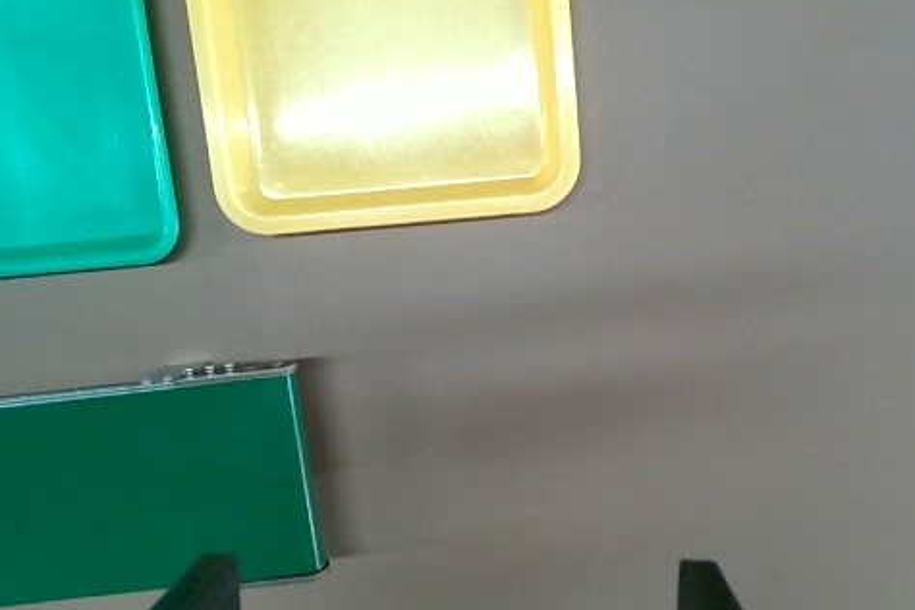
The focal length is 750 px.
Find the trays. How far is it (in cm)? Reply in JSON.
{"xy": [375, 31], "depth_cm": 54.5}
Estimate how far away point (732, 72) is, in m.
0.555
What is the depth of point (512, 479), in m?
0.603
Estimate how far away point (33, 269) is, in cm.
54.8
